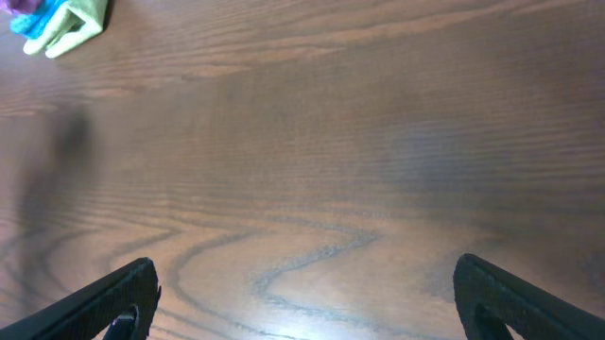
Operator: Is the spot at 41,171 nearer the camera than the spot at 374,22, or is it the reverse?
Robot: The spot at 374,22
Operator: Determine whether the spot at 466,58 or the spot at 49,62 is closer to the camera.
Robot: The spot at 466,58
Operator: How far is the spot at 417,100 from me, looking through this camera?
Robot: 0.253 m
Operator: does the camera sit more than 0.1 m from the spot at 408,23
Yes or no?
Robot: Yes
